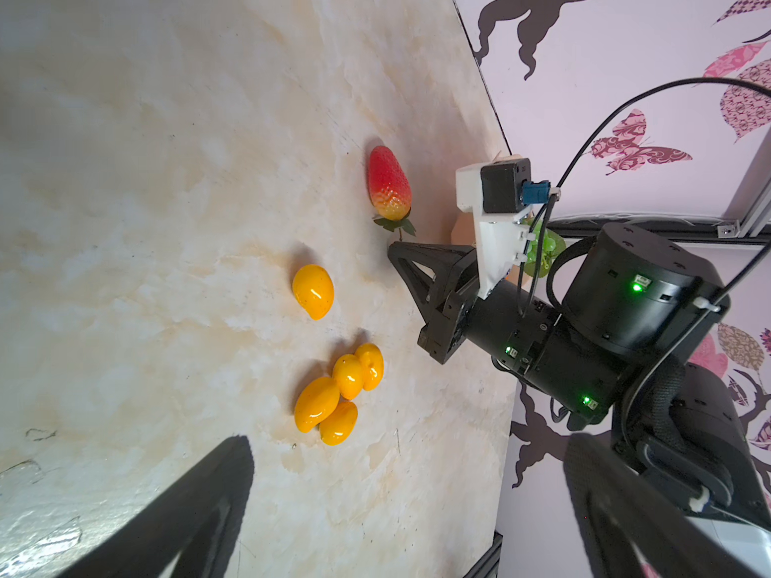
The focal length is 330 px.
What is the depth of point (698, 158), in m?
0.636
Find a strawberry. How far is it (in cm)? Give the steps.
Location: (389, 189)
Edges: (369, 194), (410, 188)
Size in pixels = √((410 − 369)² + (194 − 188)²) = 41 px
True size ≈ 3.9 cm
Distance = focal length × true size / size in pixels = 330 × 3.9 / 41 = 31.4 cm
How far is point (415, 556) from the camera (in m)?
0.425
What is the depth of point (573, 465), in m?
0.091
